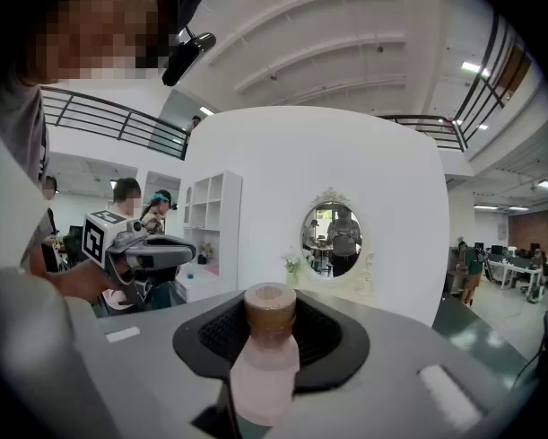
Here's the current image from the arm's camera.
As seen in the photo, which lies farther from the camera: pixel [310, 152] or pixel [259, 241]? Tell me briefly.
I'd go with pixel [259, 241].
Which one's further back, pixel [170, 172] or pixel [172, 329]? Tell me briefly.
Pixel [170, 172] is farther.
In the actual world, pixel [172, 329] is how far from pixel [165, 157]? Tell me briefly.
Around 4.08 meters.
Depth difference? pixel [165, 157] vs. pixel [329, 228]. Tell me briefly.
By about 1.63 meters.
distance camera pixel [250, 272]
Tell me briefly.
It's roughly 1.46 meters from the lens.
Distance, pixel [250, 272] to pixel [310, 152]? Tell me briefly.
1.41 meters or so.
